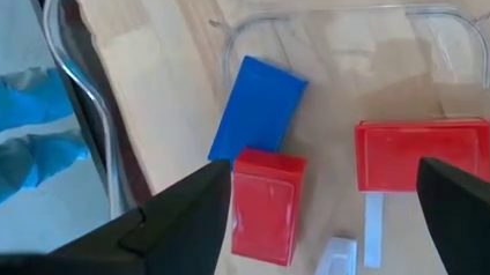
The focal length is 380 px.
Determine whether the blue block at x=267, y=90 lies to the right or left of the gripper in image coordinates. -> Left
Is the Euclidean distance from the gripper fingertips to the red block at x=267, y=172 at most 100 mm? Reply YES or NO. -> YES
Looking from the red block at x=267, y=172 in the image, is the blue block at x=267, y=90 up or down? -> Up
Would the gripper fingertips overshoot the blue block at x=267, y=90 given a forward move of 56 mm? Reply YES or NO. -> NO
